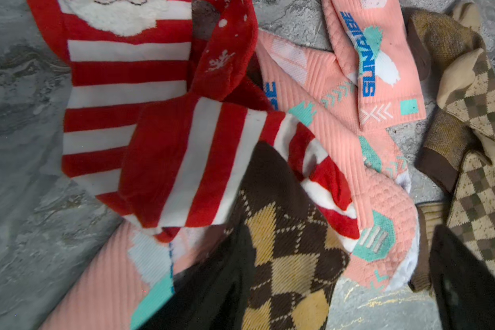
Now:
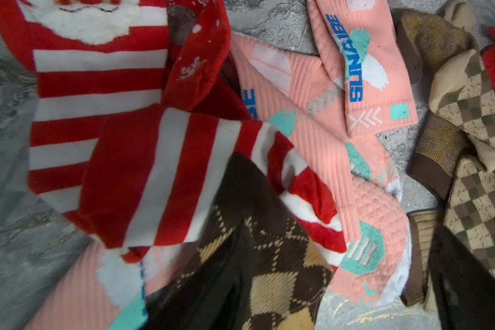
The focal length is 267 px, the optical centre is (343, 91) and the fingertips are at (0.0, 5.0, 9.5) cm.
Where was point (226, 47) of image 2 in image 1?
[254, 41]
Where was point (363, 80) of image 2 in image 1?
[376, 75]
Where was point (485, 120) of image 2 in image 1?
[490, 117]
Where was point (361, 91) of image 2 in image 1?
[374, 86]
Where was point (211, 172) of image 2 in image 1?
[239, 159]
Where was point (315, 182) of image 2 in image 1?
[335, 171]
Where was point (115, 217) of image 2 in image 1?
[151, 198]
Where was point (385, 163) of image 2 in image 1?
[394, 156]
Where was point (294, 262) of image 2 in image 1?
[315, 245]
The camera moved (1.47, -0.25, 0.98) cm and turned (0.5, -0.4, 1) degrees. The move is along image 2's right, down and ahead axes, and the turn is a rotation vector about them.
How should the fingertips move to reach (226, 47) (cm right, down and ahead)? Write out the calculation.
In image 1: (254, 41)
Lens distortion: small
Corrected for the turn = (254, 41) rotated by (-0.5, 0.4, -1) degrees = (255, 45)
Disparity in x = 255 - 226 = 29 px
Pixels from centre = 255 - 343 = -88 px
Depth = (focal length × move right - pixels from centre × move ahead) / disparity = (267 × 1.47 - (-88) × 0.98) / 29 = (392.49 - (-86.24)) / 29 = 478.73 / 29 = 16.5 cm
Right of the camera = (x - centre x) × depth / focal length = (226 - 343) × 16.5 / 267 = -7.2 cm
Down from the camera = (y - centre y) × depth / focal length = (47 - 91) × 16.5 / 267 = -2.7 cm
Offset = (right, down, depth) - fingertips = (-7.2, -2.7, 16.5) - (0.0, 5.0, 9.5) = (-7.2, -7.7, 7.0) cm
Between the fingers? no
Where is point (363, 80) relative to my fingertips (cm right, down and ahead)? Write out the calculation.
In image 1: (376, 75)
Lens distortion: small
Corrected for the turn = (376, 75) rotated by (-0.5, 0.4, -1) degrees = (378, 77)
Disparity in x = 378 - 363 = 15 px
Pixels from centre = 378 - 343 = 35 px
Depth = (focal length × move right - pixels from centre × move ahead) / disparity = (267 × 1.47 - 35 × 0.98) / 15 = (392.49 - 34.3) / 15 = 358.19 / 15 = 23.9 cm
Right of the camera = (x - centre x) × depth / focal length = (363 - 343) × 23.9 / 267 = 1.8 cm
Down from the camera = (y - centre y) × depth / focal length = (80 - 91) × 23.9 / 267 = -1.0 cm
Offset = (right, down, depth) - fingertips = (1.8, -1.0, 23.9) - (0.0, 5.0, 9.5) = (1.8, -6.0, 14.4) cm
Between the fingers? no
